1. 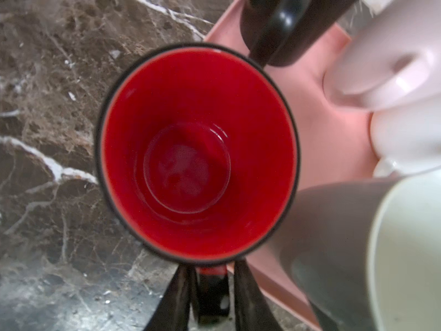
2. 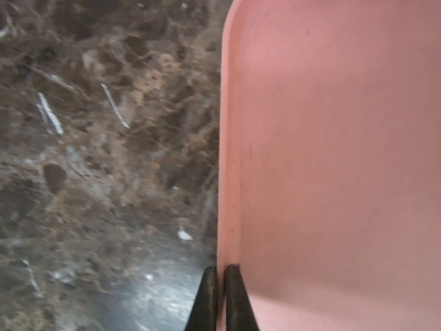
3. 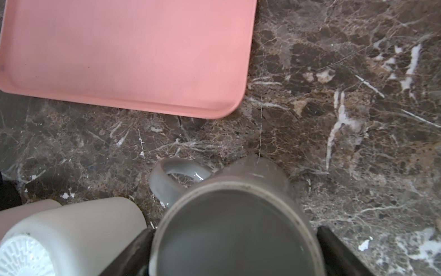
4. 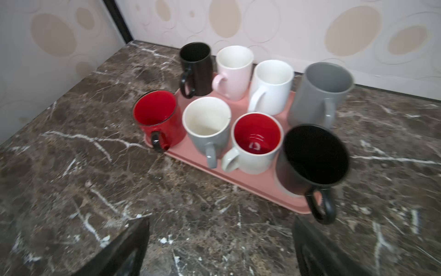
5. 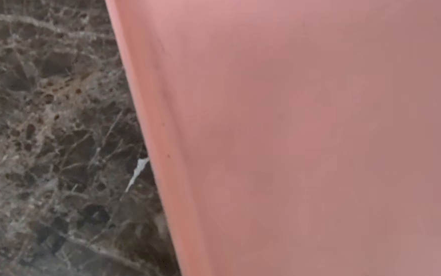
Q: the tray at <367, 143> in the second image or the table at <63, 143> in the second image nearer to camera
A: the tray
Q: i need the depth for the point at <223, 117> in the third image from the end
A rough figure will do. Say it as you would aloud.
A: one hundred eighty-eight millimetres
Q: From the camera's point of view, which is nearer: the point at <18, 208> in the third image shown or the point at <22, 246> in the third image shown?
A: the point at <22, 246> in the third image shown
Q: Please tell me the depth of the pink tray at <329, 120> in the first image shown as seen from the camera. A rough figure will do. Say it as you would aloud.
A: two hundred nine millimetres
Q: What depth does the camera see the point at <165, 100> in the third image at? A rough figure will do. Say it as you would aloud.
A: two hundred twenty-three millimetres
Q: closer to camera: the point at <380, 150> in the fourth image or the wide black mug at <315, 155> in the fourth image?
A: the wide black mug at <315, 155> in the fourth image
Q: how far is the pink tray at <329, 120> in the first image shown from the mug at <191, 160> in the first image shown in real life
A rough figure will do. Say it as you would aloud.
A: one hundred sixty-six millimetres
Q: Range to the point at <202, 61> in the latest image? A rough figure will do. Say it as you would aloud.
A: one hundred twenty-three millimetres
